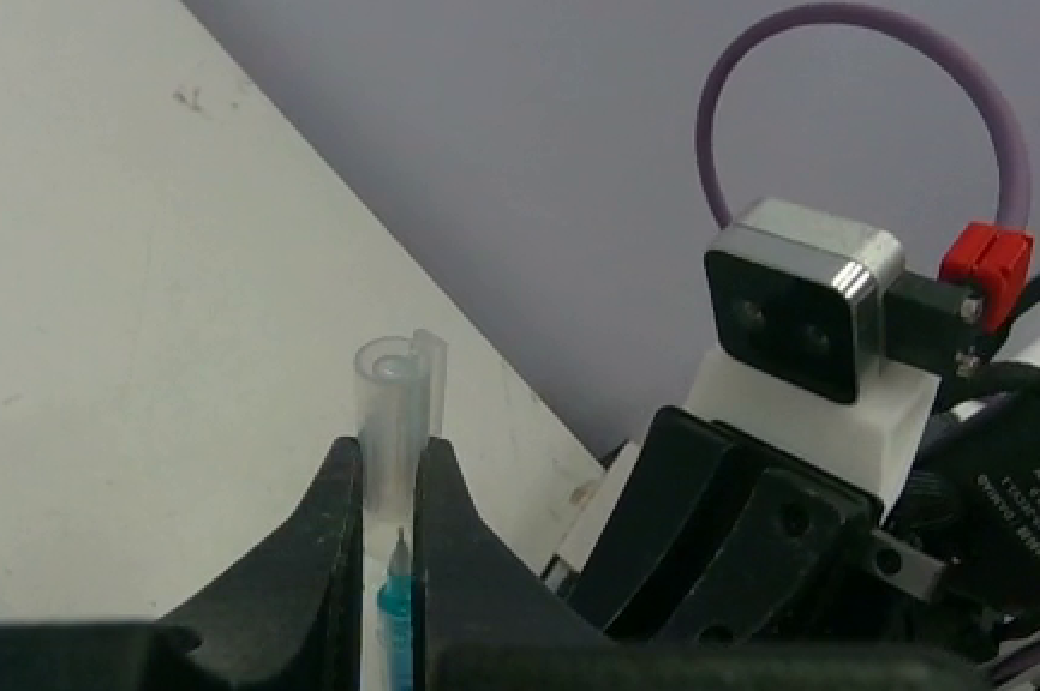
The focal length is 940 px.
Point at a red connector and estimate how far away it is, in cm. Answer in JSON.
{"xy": [988, 260], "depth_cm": 21.2}
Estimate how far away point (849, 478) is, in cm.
22.7
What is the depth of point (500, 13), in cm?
75.2
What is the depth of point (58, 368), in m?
0.495
